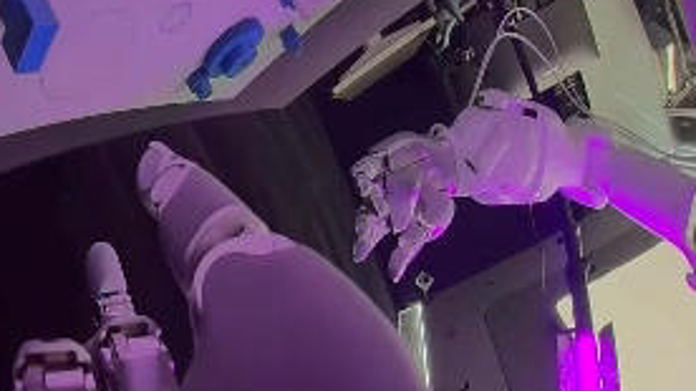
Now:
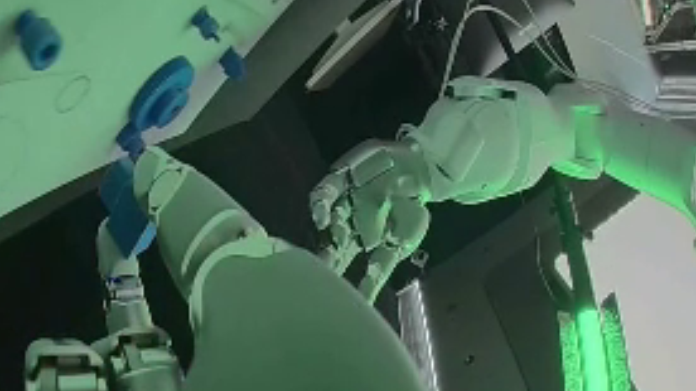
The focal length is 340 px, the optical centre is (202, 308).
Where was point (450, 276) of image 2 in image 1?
[452, 303]
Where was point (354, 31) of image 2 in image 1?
[383, 47]
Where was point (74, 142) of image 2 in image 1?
[159, 67]
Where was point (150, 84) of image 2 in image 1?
[227, 35]
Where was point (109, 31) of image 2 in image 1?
out of view
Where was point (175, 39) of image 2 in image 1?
out of view
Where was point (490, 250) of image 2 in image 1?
[494, 284]
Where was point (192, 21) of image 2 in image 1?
out of view
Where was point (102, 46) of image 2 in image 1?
out of view
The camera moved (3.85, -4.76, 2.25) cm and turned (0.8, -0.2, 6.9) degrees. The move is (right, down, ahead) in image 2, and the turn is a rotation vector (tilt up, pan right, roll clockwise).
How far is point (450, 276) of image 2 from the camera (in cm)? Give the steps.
Match in image 1: (452, 303)
Lens distortion: too large to triangulate
Estimated depth ≈ 260.0 cm
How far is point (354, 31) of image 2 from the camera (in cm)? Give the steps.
Match in image 1: (383, 47)
Lens distortion: too large to triangulate
Estimated depth ≈ 133.6 cm
